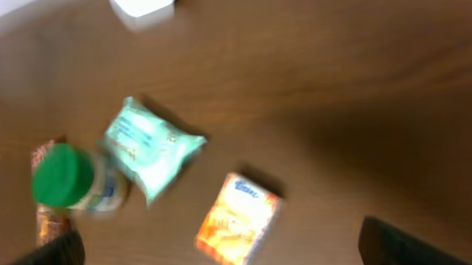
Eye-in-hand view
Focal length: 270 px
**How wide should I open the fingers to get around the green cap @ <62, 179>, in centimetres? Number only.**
6

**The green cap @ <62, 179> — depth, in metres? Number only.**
0.27

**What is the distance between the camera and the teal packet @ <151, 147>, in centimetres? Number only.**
30

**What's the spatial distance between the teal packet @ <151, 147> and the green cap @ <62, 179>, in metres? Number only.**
0.09

